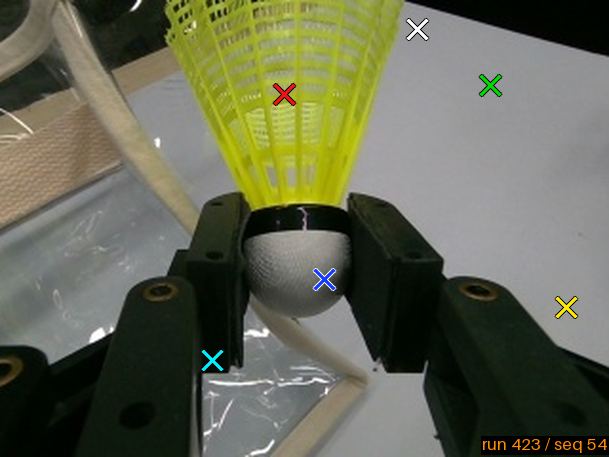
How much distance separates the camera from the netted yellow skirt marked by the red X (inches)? 3.2 inches
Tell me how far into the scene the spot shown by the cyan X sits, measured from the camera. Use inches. 3.1 inches
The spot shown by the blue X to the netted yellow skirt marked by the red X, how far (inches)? 1.5 inches
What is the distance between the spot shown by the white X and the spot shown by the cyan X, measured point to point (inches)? 20.5 inches
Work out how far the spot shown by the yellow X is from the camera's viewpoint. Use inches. 9.9 inches
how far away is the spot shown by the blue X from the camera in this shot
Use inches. 3.4 inches
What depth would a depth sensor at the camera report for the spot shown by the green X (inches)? 16.6 inches
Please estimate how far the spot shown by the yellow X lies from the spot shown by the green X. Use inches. 10.0 inches
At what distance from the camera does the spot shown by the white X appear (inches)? 19.8 inches
